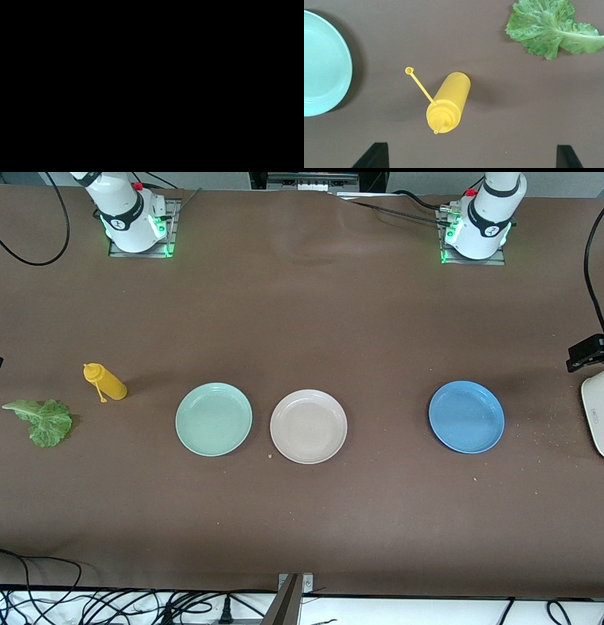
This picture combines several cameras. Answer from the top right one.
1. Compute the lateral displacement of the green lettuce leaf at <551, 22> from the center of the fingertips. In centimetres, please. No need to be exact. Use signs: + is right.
11
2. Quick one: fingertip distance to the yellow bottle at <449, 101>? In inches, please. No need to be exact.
9
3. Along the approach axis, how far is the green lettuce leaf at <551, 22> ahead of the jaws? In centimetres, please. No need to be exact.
33
